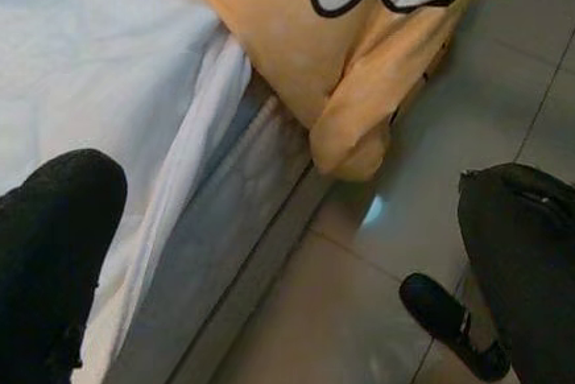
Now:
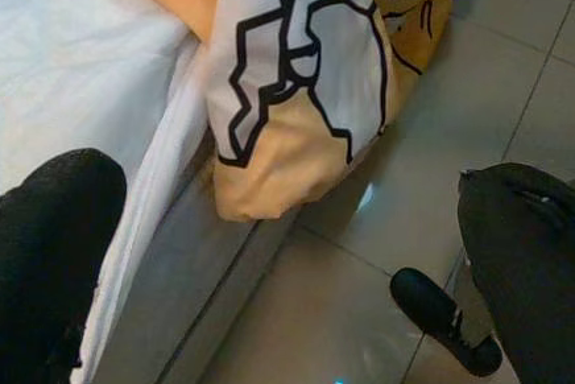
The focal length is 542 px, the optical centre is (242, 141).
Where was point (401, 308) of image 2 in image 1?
[410, 312]
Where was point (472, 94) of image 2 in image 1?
[482, 106]
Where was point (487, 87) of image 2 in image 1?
[496, 99]
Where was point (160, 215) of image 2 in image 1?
[185, 201]
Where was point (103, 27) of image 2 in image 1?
[136, 25]
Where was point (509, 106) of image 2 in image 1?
[518, 118]
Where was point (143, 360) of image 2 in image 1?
[161, 347]
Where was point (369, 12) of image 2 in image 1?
moved
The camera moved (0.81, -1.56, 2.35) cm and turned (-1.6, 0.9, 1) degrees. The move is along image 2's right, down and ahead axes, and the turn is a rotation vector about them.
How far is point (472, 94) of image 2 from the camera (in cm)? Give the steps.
Match in image 1: (482, 106)
Lens distortion: small
Without the rotation = (482, 106) rotated by (1.6, -0.9, -1) degrees = (472, 87)
Shift in y = 87 - 94 = -7 px, too small to triangulate
Estimated depth ~ 97.3 cm
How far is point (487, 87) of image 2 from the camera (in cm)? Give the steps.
Match in image 1: (496, 99)
Lens distortion: small
Without the rotation = (496, 99) rotated by (1.6, -0.9, -1) degrees = (485, 80)
Shift in y = 80 - 87 = -7 px, too small to triangulate
Estimated depth ~ 97.7 cm
